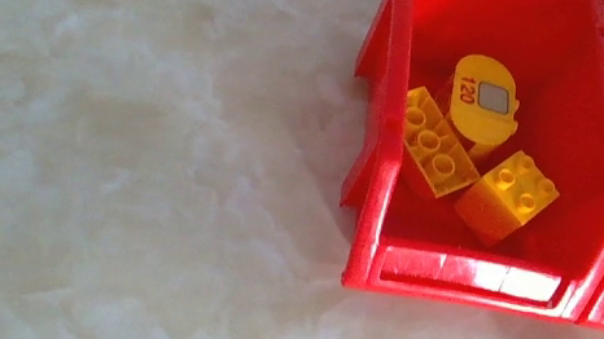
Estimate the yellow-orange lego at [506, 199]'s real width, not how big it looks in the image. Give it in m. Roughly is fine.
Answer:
It measures about 0.03 m.
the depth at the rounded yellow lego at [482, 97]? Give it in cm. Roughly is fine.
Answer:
29 cm from the camera.
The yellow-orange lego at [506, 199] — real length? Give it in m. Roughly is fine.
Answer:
It comes to about 0.05 m.
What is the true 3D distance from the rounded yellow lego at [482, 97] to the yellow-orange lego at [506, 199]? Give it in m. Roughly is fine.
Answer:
I'd say 0.07 m.
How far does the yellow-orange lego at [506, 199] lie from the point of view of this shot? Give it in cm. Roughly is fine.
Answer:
26 cm from the camera.
